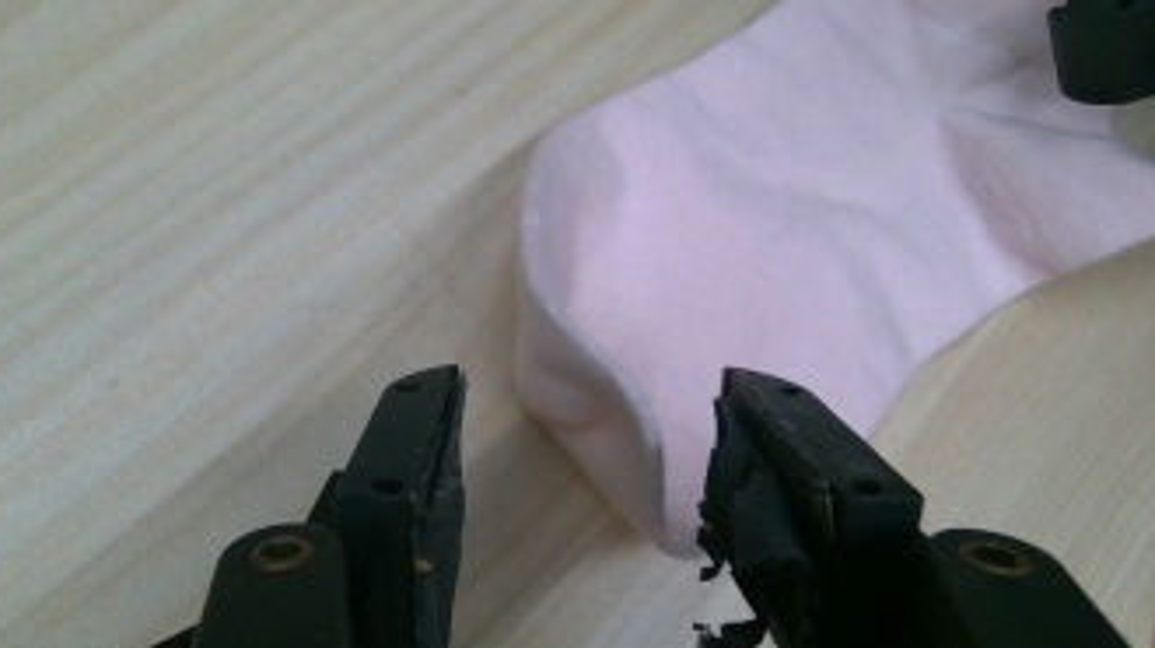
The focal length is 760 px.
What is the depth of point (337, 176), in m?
0.138
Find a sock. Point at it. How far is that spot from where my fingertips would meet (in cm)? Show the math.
Where the fingertips would meet: at (590, 443), depth ~ 11.4 cm
Sock: at (799, 208), depth ~ 15.4 cm
Forward = object depth - fingertip depth = 15.4 - 11.4 = 4.0 cm
Right of the fingertips ~ 4.6 cm
Down from the fingertips ~ -4.5 cm
Total distance = sqrt(forward**2 + right**2 + down**2) = sqrt(4.0**2 + 4.6**2 + (-4.5)**2) = 7.6 cm
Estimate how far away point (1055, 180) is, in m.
0.165
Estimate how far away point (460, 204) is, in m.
0.142
